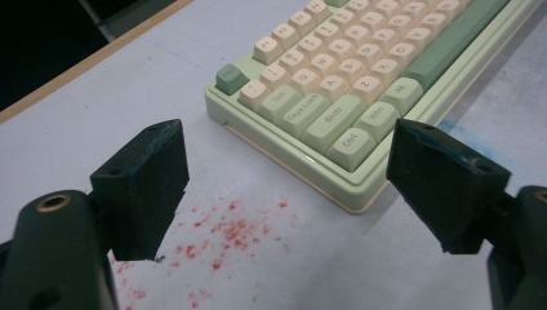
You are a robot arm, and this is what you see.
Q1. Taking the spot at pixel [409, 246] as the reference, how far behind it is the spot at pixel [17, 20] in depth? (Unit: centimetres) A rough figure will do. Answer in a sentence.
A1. Seen from the camera, the spot at pixel [17, 20] lies further off than the spot at pixel [409, 246] by about 109 cm.

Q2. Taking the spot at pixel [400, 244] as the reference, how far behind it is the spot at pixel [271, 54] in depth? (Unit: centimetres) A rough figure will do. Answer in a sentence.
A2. Seen from the camera, the spot at pixel [271, 54] lies further off than the spot at pixel [400, 244] by about 7 cm.

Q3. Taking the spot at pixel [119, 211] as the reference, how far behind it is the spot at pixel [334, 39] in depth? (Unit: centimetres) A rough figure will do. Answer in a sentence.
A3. Seen from the camera, the spot at pixel [334, 39] lies further off than the spot at pixel [119, 211] by about 13 cm.

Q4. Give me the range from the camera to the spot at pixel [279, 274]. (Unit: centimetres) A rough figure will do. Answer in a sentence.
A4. Looking through the camera, the spot at pixel [279, 274] is about 14 cm away.

